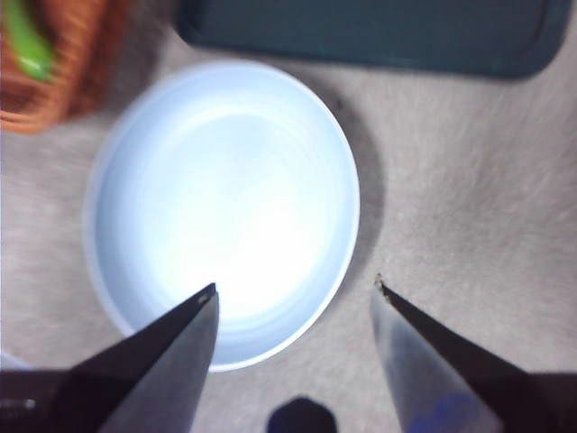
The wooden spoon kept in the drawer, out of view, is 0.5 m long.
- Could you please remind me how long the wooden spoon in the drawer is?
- It's 0.5 m long.
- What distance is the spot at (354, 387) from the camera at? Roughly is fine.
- ~10 inches
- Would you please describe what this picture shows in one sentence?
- A pale, round plate sits on a mottled grey surface between the tips of a gripper, with part of a dark tray-like object at the top and an orange-brown container holding something green in the top left corner.
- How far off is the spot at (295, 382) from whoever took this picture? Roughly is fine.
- ~10 inches
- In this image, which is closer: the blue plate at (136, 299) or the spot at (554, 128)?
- the spot at (554, 128)
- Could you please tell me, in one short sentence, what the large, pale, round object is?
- It appears to be a plate.
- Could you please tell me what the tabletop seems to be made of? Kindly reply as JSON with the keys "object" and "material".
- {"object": "tabletop", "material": "possibly stone or concrete, or a surface made to look like it"}
